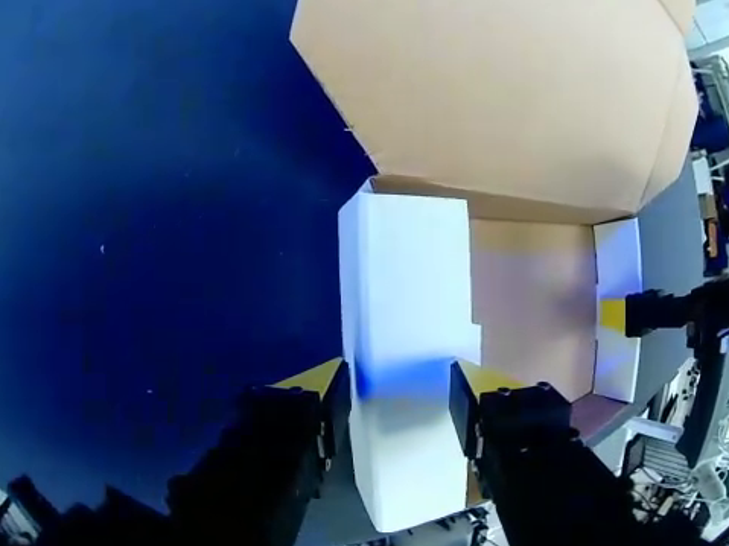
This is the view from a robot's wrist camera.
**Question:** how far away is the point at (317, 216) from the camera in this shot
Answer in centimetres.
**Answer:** 13.7 centimetres.

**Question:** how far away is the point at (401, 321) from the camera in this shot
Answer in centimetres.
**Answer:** 10.3 centimetres.

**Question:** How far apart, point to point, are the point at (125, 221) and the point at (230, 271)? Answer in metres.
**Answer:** 0.056 metres.

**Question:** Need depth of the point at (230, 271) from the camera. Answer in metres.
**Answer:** 0.127 metres.

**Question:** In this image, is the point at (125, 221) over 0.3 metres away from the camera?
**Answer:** Nope.

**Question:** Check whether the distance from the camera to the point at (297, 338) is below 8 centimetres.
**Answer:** Nope.

